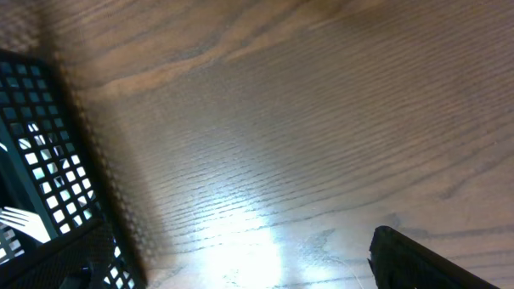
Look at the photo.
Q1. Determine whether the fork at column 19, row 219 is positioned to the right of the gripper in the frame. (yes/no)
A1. no

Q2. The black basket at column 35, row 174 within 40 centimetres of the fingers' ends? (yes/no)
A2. yes

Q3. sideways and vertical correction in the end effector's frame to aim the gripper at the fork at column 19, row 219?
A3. left 223 millimetres, then down 114 millimetres

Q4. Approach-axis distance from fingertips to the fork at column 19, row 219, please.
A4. 145 millimetres

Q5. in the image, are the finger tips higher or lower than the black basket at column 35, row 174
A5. lower

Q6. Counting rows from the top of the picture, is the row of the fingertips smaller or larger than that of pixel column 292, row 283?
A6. smaller

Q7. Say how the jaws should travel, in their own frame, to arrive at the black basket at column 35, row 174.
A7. left 153 millimetres, then down 35 millimetres, then forward 103 millimetres

